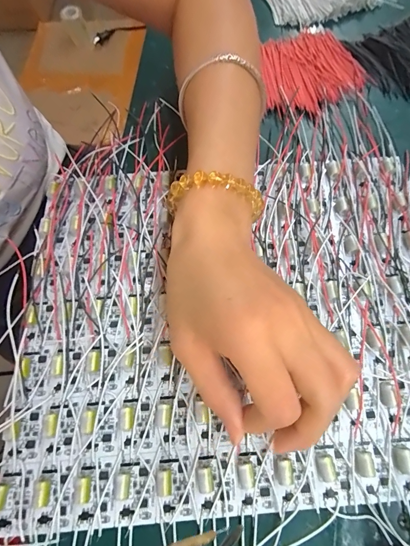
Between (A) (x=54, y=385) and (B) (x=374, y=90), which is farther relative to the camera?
(B) (x=374, y=90)

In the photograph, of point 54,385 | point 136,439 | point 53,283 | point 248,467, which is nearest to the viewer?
point 248,467

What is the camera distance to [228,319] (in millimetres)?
129

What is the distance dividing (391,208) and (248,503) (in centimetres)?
22.4

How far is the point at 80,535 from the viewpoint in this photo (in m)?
0.16

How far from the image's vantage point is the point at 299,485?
154 mm

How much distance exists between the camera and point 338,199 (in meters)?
0.23

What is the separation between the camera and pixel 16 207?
260mm

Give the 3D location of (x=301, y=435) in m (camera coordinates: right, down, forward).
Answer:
(0.048, 0.081, 0.138)

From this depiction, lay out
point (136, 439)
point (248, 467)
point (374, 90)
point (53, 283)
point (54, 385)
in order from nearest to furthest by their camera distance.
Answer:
point (248, 467) → point (136, 439) → point (54, 385) → point (53, 283) → point (374, 90)

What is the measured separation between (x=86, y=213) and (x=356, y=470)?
0.25 m

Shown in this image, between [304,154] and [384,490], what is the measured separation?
0.804 feet

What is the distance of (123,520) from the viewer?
0.16 meters

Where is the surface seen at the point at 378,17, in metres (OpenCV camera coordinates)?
(0.194, -0.279, 0.344)

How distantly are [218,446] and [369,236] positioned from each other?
7.02 inches

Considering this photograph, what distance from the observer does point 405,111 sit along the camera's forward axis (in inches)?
10.82

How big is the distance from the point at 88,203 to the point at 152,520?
21.4 centimetres

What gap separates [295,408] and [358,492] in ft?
0.26

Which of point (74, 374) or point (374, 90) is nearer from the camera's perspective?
point (74, 374)

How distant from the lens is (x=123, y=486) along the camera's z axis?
0.16 meters

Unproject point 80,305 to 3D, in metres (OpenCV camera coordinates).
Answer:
(-0.084, 0.024, 0.219)

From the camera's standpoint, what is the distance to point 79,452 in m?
0.18

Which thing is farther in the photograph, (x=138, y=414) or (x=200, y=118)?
(x=200, y=118)
